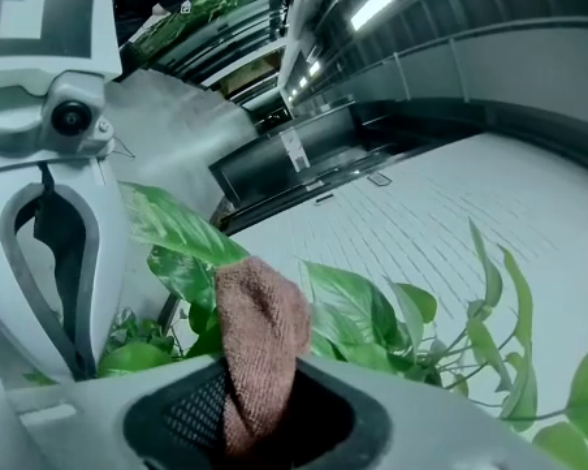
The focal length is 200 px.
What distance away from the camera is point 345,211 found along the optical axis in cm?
134.6

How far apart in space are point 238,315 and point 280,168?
3319 mm

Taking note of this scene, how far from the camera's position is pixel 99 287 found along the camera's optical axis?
2.64 inches

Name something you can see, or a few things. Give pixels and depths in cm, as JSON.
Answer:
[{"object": "brown cloth", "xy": [258, 333], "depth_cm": 7.8}]

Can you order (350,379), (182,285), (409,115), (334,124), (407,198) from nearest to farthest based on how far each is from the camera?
(350,379)
(182,285)
(407,198)
(409,115)
(334,124)

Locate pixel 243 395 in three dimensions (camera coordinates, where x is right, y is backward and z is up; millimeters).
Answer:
(-18, -62, -64)

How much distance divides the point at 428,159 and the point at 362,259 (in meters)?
1.21

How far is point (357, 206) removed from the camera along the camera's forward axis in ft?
4.37

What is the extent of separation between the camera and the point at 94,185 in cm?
7.3

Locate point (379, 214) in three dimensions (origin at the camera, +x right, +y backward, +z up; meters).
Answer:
(0.518, -1.173, 0.129)

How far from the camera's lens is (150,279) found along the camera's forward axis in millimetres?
1302

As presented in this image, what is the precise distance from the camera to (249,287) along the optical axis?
9.8 centimetres

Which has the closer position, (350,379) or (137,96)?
(350,379)

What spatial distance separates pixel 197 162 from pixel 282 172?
4.558 feet

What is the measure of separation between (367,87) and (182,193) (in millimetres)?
3273

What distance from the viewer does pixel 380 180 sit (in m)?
1.49

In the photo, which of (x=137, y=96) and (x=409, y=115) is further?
(x=409, y=115)

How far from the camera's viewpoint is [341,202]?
146.9cm
